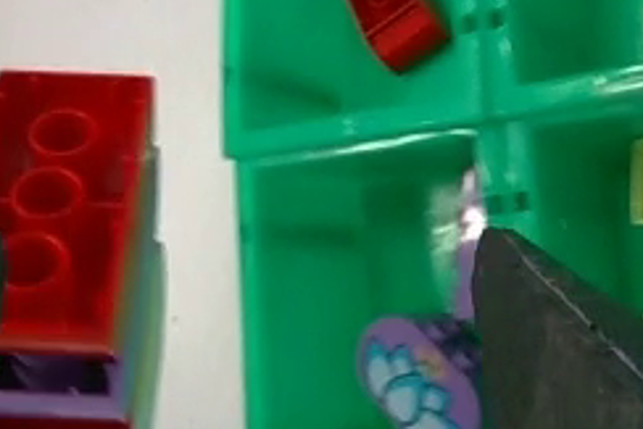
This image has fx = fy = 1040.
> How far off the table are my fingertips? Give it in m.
0.292 m.
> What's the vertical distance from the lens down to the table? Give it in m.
0.407 m.
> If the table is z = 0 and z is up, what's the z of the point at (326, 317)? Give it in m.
0.036 m.
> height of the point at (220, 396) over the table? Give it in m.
0.000 m.
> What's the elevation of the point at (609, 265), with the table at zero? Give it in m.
0.021 m.
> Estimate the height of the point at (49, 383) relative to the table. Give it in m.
0.282 m.
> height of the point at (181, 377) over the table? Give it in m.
0.000 m.
